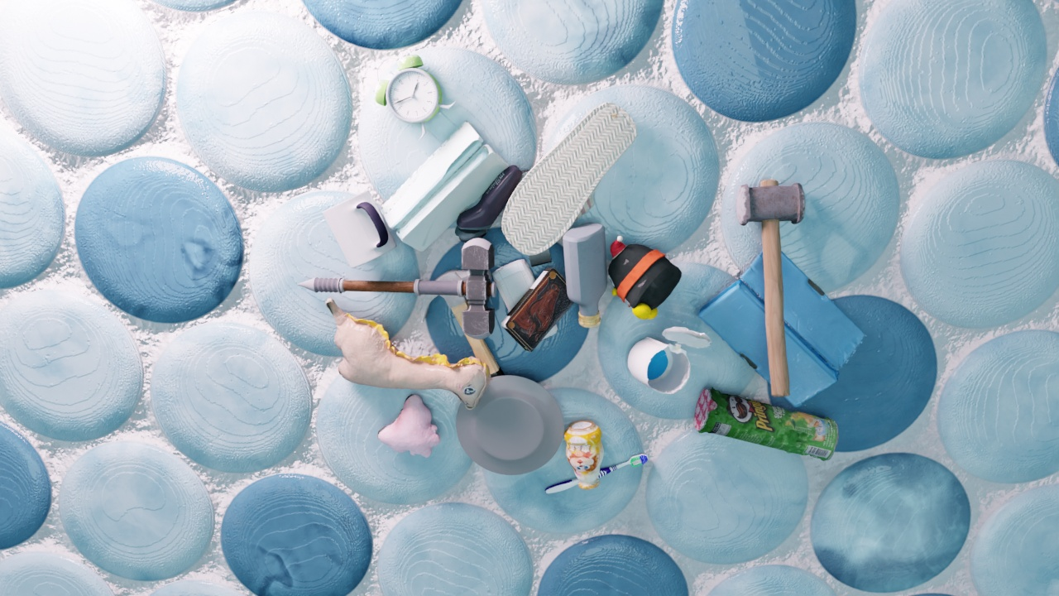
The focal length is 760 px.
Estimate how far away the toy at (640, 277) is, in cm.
117.6
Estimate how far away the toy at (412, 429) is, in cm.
126.8
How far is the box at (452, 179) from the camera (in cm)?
117.0
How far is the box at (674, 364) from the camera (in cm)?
117.2
